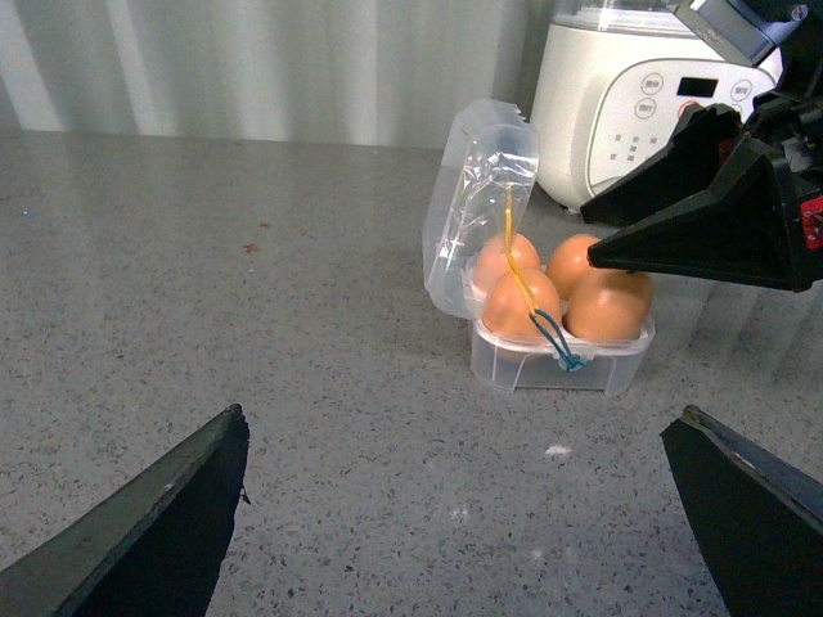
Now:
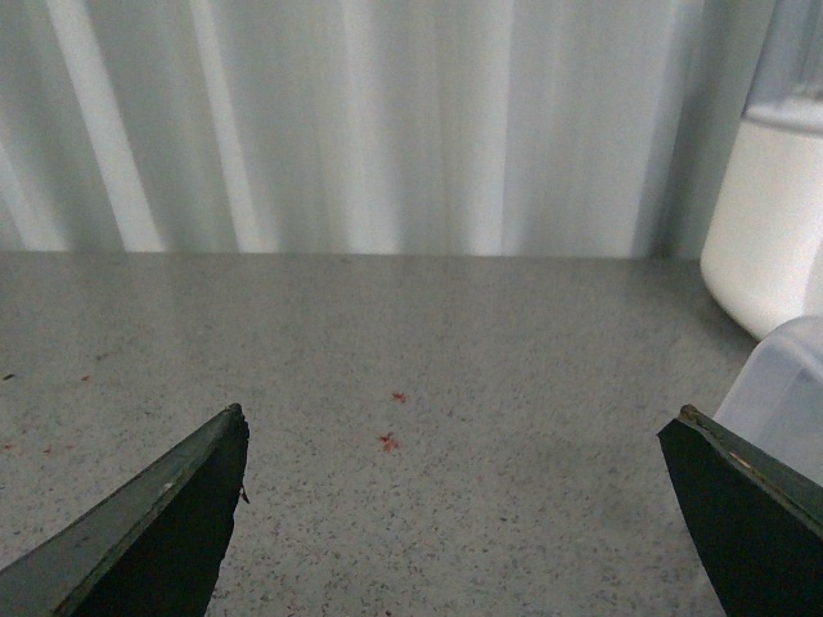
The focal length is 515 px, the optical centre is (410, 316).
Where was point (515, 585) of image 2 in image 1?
[316, 319]
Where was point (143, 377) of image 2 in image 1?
[45, 218]
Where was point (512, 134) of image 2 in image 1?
[384, 32]
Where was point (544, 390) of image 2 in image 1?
[379, 228]
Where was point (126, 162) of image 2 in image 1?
[15, 34]
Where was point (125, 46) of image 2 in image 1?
out of view
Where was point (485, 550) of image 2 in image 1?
[302, 305]
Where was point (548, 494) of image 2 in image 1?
[357, 279]
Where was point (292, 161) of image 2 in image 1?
[185, 46]
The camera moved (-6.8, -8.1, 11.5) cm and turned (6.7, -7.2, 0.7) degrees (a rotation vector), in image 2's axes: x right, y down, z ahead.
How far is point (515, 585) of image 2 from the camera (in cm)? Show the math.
In image 1: (316, 319)
Lens distortion: small
Without the rotation = (316, 319) rotated by (-6.7, 7.2, -0.7) degrees = (382, 380)
Disparity in y = 380 - 585 = -205 px
Pixels from centre = 380 - 316 = 64 px
Depth = (focal length * move down - pixels from centre * move ahead) / disparity = (515 * (-8.1) - 64 * 11.5) / (-205) = (-4171.5 - 736) / (-205) = -4907.5 / (-205) = 23.9 cm
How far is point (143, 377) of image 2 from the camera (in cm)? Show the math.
In image 1: (45, 218)
Lens distortion: small
Without the rotation = (45, 218) rotated by (-6.7, 7.2, -0.7) degrees = (138, 288)
Disparity in y = 288 - 377 = -89 px
Pixels from centre = 288 - 316 = -28 px
Depth = (focal length * move down - pixels from centre * move ahead) / disparity = (515 * (-8.1) - (-28) * 11.5) / (-89) = (-4171.5 - (-322)) / (-89) = -3849.5 / (-89) = 43.3 cm
